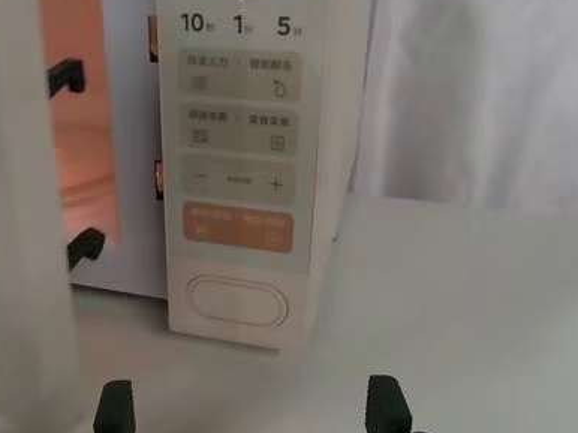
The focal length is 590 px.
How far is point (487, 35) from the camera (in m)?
0.553
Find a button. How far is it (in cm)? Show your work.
Location: (237, 301)
Edges: (187, 293), (287, 309)
Span in the image = √((287 - 187)² + (309 - 293)²) = 101 px
Actual span ≈ 5.7 cm
Distance = focal length · actual span / span in the image = 590 · 5.7 / 101 = 33.3 cm
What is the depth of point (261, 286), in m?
0.318
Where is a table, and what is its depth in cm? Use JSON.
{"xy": [521, 330], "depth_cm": 37.3}
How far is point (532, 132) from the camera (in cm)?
57.3
